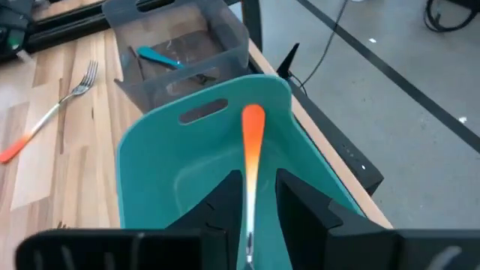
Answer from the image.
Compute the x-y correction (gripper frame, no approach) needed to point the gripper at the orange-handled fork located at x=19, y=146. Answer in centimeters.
Left: 28.6cm and down: 6.3cm

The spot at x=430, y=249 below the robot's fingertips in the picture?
Yes

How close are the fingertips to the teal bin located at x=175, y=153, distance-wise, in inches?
~5.6in

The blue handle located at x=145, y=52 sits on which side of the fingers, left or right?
Left

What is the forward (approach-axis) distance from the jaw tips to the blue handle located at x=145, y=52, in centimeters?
~29.2cm

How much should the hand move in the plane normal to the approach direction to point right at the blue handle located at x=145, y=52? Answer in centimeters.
Left: 15.1cm and up: 4.5cm

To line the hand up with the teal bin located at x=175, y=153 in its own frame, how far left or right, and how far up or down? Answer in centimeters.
Left: 7.0cm and down: 4.2cm

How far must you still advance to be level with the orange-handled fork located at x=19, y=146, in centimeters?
~18.2cm

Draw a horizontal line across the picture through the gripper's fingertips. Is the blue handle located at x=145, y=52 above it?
Yes

